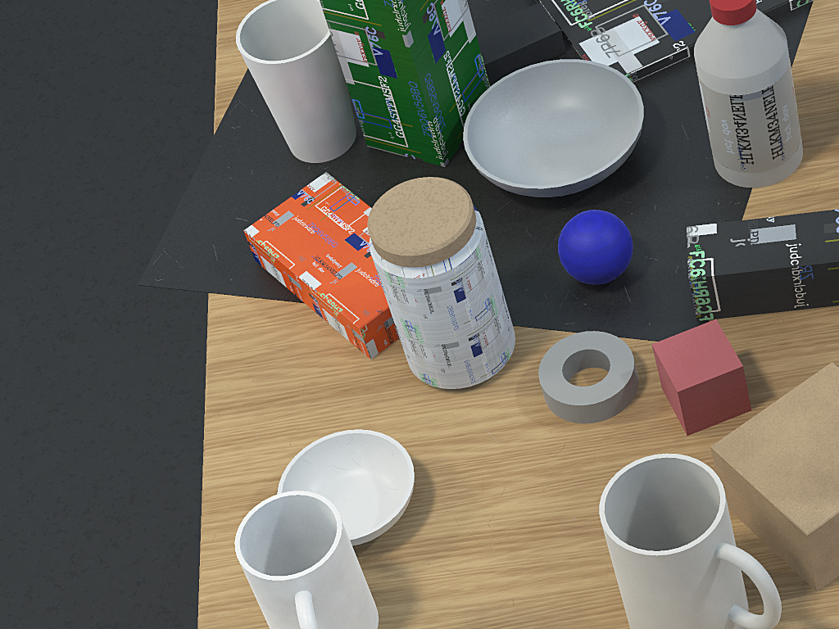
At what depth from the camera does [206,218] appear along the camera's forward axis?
1.852 metres

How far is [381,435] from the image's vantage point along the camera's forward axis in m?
1.640

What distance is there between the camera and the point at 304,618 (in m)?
1.485

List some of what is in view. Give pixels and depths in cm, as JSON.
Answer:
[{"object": "bottle", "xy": [748, 95], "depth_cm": 168.6}, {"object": "block", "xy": [701, 377], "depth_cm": 159.1}]

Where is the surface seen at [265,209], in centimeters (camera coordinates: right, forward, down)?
(-11.3, 184.5, -7.7)

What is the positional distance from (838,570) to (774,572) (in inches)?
1.58

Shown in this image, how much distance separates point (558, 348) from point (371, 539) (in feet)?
0.609

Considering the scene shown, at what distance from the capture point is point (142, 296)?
121.70 inches

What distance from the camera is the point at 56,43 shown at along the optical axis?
3454 millimetres

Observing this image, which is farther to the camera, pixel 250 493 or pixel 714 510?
pixel 250 493

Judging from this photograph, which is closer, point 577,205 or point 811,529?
point 811,529

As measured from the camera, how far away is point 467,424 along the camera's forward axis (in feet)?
5.468

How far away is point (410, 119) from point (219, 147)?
6.74 inches

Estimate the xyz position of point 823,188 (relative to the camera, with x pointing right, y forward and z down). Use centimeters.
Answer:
(27.9, 173.8, -8.7)

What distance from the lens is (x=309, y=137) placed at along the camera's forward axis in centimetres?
184.2

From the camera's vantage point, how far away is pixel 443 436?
166.4 cm

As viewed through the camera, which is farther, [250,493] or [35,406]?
[35,406]

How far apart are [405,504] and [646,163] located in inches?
13.51
